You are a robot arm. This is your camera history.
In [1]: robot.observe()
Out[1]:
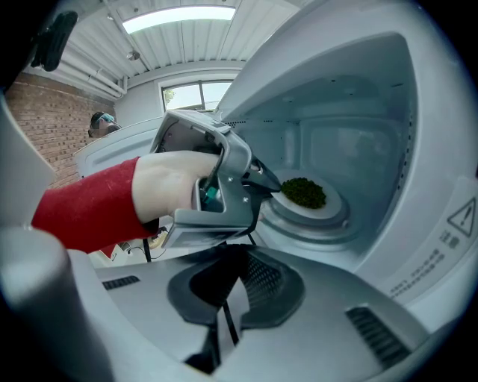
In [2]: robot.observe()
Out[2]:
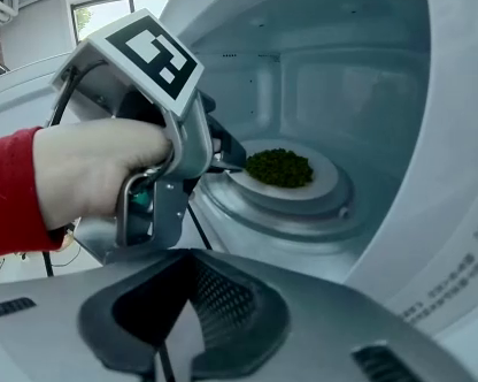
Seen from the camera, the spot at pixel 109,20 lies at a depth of 0.90 m.
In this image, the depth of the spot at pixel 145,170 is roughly 0.10 m.
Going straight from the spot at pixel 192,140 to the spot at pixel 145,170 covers 0.04 m.
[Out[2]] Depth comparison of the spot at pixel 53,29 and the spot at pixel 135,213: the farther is the spot at pixel 53,29.
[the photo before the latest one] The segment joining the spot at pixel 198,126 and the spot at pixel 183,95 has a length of 2.21 m.
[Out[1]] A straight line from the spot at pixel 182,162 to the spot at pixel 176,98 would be 2.24 m long.
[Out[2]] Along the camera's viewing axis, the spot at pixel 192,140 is 0.11 m out.
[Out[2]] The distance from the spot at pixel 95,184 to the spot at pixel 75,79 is 0.08 m.
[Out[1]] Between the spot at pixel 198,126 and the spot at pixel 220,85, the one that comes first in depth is the spot at pixel 198,126.
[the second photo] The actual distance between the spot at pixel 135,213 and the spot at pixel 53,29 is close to 2.24 m.
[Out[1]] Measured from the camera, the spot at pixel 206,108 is 1.66 m away.
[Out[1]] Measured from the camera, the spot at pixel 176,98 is 1.43 m away.
